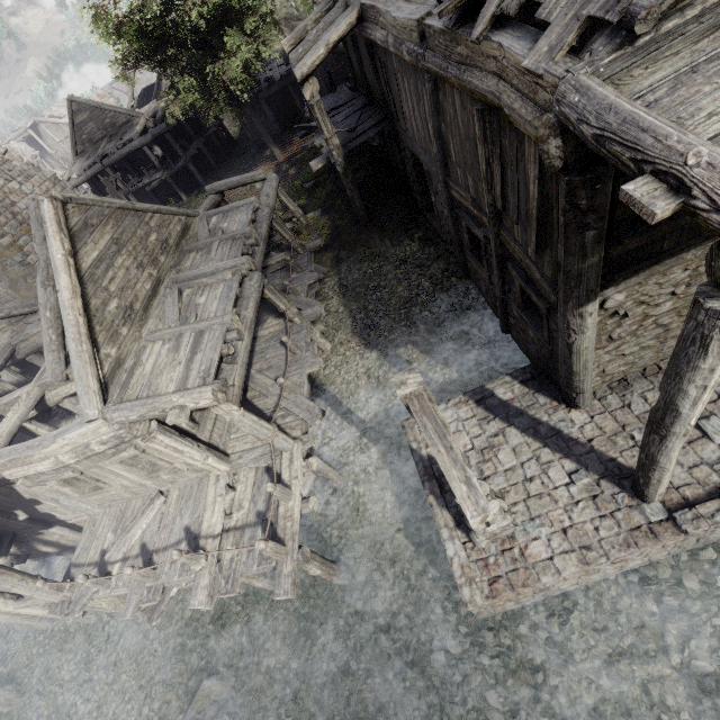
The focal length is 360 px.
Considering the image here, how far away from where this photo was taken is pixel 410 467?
9.61 metres

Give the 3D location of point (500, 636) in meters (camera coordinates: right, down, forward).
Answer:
(2.72, 5.36, 6.99)

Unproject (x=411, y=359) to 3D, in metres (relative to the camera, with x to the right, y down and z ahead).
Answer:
(1.60, -0.02, 11.27)

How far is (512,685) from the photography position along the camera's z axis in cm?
657

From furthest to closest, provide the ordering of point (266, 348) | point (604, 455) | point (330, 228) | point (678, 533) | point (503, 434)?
point (330, 228), point (266, 348), point (503, 434), point (604, 455), point (678, 533)

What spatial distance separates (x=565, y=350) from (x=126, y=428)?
880 centimetres

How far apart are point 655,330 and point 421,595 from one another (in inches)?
284

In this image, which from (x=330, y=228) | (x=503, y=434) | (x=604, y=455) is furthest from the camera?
(x=330, y=228)

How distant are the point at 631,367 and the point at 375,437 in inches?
251

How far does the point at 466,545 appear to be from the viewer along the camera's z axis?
680 centimetres

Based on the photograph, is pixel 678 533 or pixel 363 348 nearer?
pixel 678 533

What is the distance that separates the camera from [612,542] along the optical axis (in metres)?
5.93

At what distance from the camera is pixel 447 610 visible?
7645 millimetres

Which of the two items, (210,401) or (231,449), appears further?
(231,449)

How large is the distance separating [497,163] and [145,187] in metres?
34.6

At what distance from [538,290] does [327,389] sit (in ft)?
24.4

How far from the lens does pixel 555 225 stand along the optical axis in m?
5.08

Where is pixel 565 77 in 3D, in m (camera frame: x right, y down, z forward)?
(2.10, -2.90, 3.69)

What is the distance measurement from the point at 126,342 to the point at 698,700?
12.7m

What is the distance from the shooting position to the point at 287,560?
7.26 meters

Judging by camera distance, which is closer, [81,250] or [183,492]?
[81,250]

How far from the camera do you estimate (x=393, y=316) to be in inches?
488

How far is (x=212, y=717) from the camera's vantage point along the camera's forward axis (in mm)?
8328
